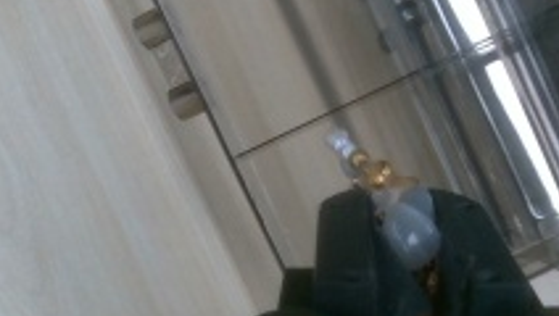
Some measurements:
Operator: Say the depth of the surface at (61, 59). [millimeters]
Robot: 274 millimeters
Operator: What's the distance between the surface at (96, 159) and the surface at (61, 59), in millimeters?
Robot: 47 millimeters
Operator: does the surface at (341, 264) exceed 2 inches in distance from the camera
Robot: yes
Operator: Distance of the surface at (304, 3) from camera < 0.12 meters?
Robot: no
